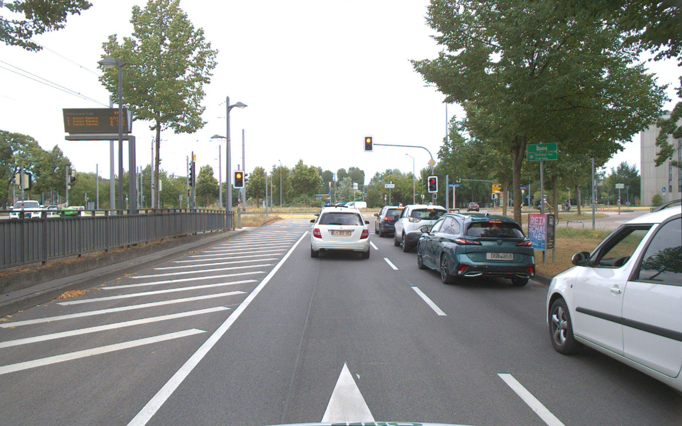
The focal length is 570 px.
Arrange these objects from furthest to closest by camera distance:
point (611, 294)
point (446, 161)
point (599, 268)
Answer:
1. point (446, 161)
2. point (599, 268)
3. point (611, 294)

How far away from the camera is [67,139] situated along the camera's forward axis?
1496 cm

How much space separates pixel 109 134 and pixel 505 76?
1104cm

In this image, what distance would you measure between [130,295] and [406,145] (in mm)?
28143

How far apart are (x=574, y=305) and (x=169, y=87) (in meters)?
14.1

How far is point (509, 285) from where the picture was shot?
1184 centimetres

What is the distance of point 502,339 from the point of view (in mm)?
6842

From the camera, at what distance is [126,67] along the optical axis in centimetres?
1658

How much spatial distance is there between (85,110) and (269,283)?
7514 mm

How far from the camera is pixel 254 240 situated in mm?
23961

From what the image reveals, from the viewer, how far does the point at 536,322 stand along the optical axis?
796 centimetres

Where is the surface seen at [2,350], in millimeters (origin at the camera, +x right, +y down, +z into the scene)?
(-3550, 1386, 5916)

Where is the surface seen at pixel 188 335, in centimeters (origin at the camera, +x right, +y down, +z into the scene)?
(-185, 141, 672)

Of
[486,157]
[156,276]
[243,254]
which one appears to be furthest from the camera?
[486,157]

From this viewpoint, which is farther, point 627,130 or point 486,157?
point 486,157

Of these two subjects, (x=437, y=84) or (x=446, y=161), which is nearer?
(x=437, y=84)

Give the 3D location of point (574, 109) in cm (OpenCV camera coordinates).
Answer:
(676, -283, 1703)

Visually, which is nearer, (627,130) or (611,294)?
(611,294)

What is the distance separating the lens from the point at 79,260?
11403 mm

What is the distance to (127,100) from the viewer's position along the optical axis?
660 inches

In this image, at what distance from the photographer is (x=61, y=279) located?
10.3 m

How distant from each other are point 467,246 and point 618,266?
232 inches

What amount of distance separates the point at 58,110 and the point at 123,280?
5.76 metres
